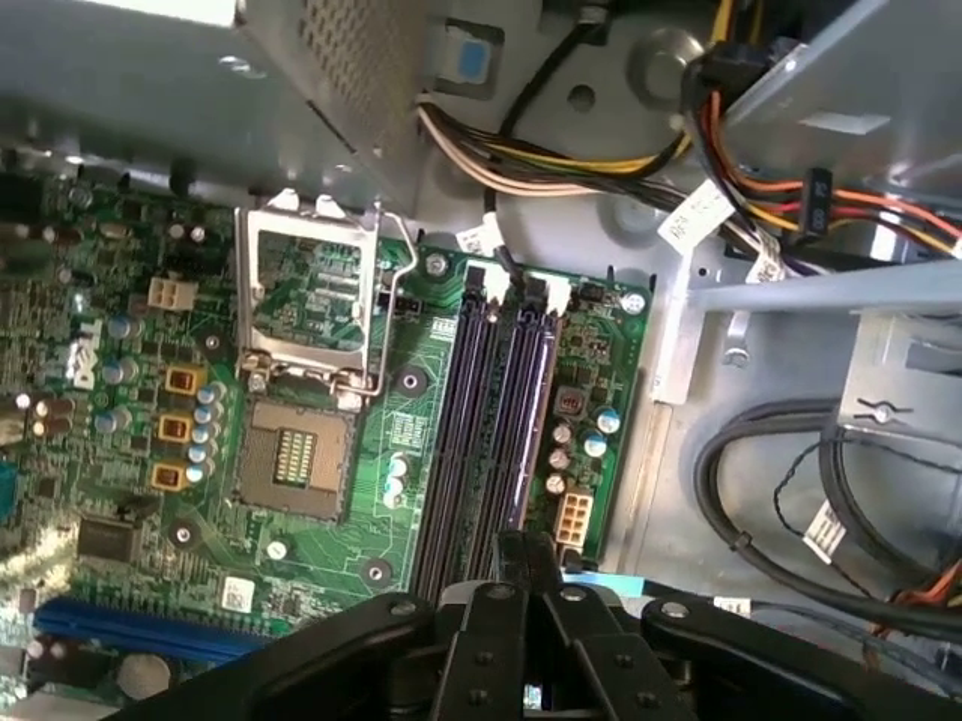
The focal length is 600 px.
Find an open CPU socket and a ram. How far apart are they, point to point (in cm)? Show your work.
Open CPU socket: pixel (308, 451), depth: about 22.2 cm
Ram: pixel (526, 404), depth: about 21.3 cm
Difference in the image plane: about 8.3 cm
Depth difference = 22.2 - 21.3 = 0.9 cm
Distance = sqrt(difference in the image plane^2 + depth difference^2) = sqrt(8.3^2 + 0.9^2) = 8.3 cm
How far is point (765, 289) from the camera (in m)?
0.154
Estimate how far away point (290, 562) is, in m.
0.227
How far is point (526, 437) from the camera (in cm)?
20.2
